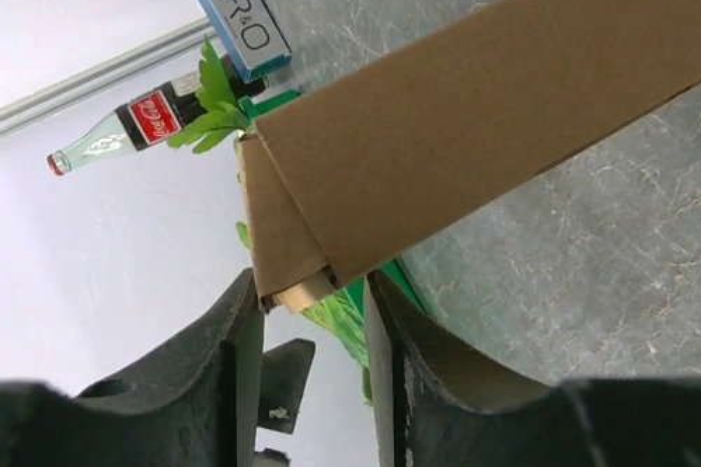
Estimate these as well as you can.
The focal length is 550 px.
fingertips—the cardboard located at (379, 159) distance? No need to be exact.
6cm.
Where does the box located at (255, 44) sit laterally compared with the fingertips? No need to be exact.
I'd say 6cm to the left.
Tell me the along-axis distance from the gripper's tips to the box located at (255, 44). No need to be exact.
The box located at (255, 44): 38cm.
